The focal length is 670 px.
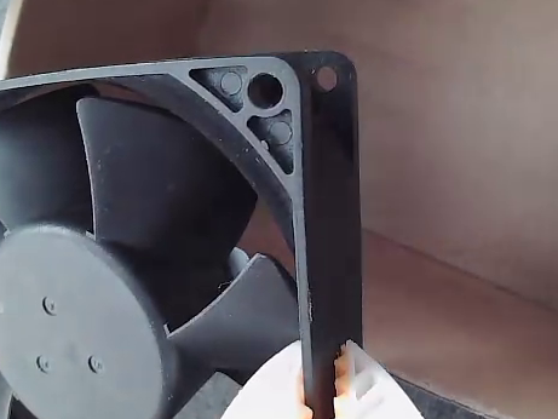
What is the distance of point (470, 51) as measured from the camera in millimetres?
194

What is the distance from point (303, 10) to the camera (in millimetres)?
214

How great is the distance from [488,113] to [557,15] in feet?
0.131

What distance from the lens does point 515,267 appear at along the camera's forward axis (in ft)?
0.645

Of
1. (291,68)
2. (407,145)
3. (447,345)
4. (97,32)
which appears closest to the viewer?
(291,68)

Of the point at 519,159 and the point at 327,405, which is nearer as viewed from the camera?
the point at 327,405

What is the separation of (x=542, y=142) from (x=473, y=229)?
3.5 cm

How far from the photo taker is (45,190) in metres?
0.142

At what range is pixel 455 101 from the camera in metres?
0.198

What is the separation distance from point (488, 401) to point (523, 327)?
54 millimetres

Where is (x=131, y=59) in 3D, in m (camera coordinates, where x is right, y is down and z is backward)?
(-0.047, -0.047, -0.200)

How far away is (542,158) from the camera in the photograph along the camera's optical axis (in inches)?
7.43

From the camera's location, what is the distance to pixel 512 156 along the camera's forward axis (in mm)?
193

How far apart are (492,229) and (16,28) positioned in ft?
0.495

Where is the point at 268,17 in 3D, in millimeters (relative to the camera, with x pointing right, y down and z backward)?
(-4, -66, -219)

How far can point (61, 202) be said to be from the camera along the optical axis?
5.58 inches

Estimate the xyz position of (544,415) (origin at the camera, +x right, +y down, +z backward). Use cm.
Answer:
(5.3, 4.1, -12.0)

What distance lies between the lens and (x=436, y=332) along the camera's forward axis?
152mm

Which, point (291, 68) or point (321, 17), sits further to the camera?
point (321, 17)

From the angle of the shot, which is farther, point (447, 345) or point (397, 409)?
point (447, 345)

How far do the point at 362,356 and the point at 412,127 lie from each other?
9.5cm

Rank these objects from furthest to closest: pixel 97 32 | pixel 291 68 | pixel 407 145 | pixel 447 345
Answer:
pixel 407 145, pixel 97 32, pixel 447 345, pixel 291 68
